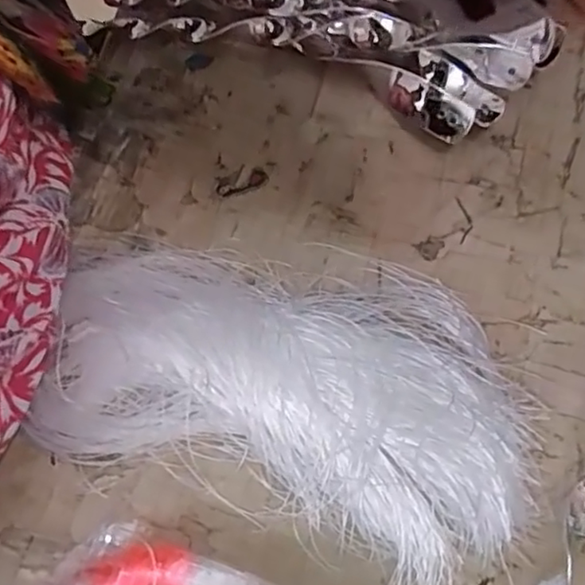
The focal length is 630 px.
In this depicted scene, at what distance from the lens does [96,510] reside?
0.998ft

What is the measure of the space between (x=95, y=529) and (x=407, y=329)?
18.1 cm

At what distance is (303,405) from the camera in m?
0.307

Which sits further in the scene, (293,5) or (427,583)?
(293,5)

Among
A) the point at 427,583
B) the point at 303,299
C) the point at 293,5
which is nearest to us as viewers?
the point at 427,583

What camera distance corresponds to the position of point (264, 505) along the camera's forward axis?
30.6cm

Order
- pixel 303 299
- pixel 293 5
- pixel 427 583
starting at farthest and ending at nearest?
pixel 293 5, pixel 303 299, pixel 427 583

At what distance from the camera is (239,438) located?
1.020ft

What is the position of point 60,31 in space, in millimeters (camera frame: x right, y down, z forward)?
(-102, -115, 273)

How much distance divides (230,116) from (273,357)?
0.148 meters

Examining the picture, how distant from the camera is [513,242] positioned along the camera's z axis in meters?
0.346

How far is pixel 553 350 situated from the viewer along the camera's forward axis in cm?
32.8

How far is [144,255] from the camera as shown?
1.120 ft

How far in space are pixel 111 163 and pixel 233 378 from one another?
14.9cm

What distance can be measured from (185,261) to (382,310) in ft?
0.357

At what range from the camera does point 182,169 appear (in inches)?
14.24

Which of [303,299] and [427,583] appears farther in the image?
[303,299]

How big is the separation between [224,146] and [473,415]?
0.201 m

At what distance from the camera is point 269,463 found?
309 millimetres

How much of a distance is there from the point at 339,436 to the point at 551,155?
0.660 feet

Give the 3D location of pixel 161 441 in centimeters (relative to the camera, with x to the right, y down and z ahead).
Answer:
(-6.4, 7.3, 31.0)

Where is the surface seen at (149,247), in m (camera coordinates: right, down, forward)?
(-0.078, -0.024, 0.344)

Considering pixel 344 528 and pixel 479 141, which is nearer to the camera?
pixel 344 528
